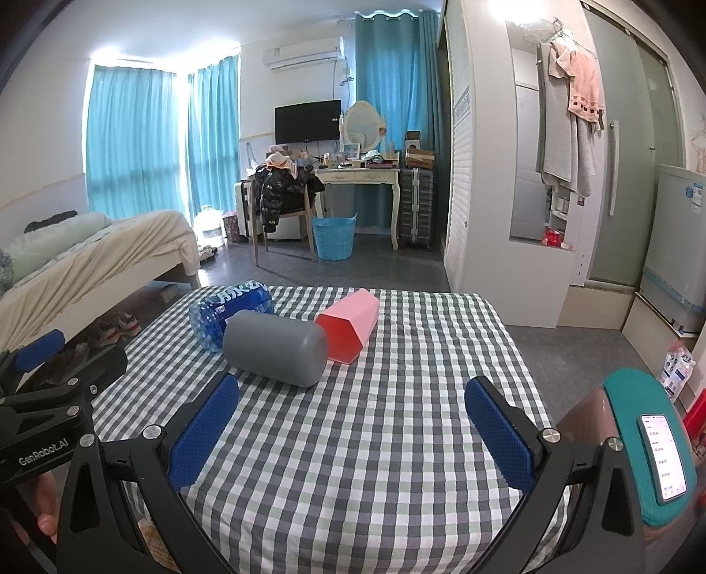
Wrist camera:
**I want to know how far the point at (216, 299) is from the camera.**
around 329 mm

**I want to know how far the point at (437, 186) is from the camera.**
around 2151 mm

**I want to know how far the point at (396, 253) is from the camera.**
around 2281 mm

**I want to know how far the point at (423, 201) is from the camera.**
around 2136 mm

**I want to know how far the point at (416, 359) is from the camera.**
around 323 mm

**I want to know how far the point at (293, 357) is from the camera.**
around 253 mm

